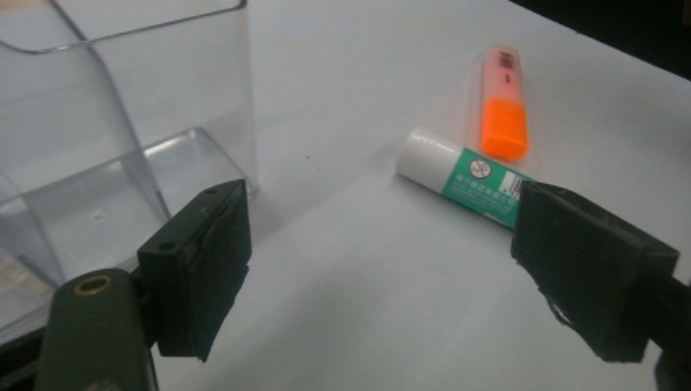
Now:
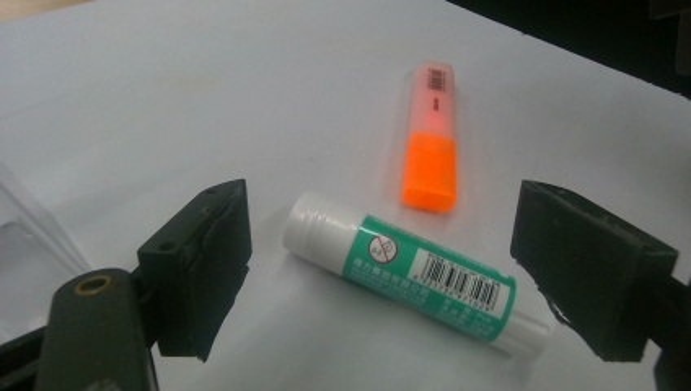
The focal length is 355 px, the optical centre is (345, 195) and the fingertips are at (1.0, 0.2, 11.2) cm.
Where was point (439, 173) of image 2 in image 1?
[513, 128]
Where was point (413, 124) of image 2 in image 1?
[488, 92]
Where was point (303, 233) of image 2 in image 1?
[417, 153]
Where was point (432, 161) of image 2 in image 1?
[506, 120]
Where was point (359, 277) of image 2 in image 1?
[458, 191]
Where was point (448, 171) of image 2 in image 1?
[521, 127]
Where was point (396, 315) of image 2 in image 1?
[481, 226]
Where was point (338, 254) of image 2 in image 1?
[443, 172]
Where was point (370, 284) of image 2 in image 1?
[466, 196]
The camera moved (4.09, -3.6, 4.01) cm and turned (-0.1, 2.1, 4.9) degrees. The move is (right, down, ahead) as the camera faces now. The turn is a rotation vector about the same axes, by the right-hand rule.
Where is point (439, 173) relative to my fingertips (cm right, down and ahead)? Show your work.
In image 1: (513, 128)
Lens distortion: small
With the camera's turn undone = (513, 128) rotated by (0.1, -2.1, -4.9) degrees = (491, 115)
Shift in y = 115 - 173 = -58 px
Pixels from centre = 115 - 195 = -80 px
Depth = (focal length * move down - pixels from centre * move ahead) / shift = (355 * (-3.6) - (-80) * 4.01) / (-58) = (-1278 - (-320.8)) / (-58) = -957.2 / (-58) = 16.5 cm
Right of the camera = (x - centre x) * depth / focal length = (439 - 345) * 16.5 / 355 = 4.4 cm
Down from the camera = (y - centre y) * depth / focal length = (173 - 195) * 16.5 / 355 = -1.0 cm
Offset = (right, down, depth) - fingertips = (4.4, -1.0, 16.5) - (1.0, 0.2, 11.2) = (3.4, -1.2, 5.3) cm
Between the fingers? no
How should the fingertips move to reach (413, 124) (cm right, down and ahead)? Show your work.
In image 1: (488, 92)
Lens distortion: small
With the camera's turn undone = (488, 92) rotated by (0.1, -2.1, -4.9) degrees = (464, 82)
Shift in x = 464 - 413 = 51 px
Pixels from centre = 464 - 345 = 119 px
Depth = (focal length * move right - pixels from centre * move ahead) / shift = (355 * 4.09 - 119 * 4.01) / 51 = (1451.95 - 477.19) / 51 = 974.76 / 51 = 19.1 cm
Right of the camera = (x - centre x) * depth / focal length = (413 - 345) * 19.1 / 355 = 3.7 cm
Down from the camera = (y - centre y) * depth / focal length = (124 - 195) * 19.1 / 355 = -3.8 cm
Offset = (right, down, depth) - fingertips = (3.7, -3.8, 19.1) - (1.0, 0.2, 11.2) = (2.7, -4.0, 7.9) cm
Between the fingers? no
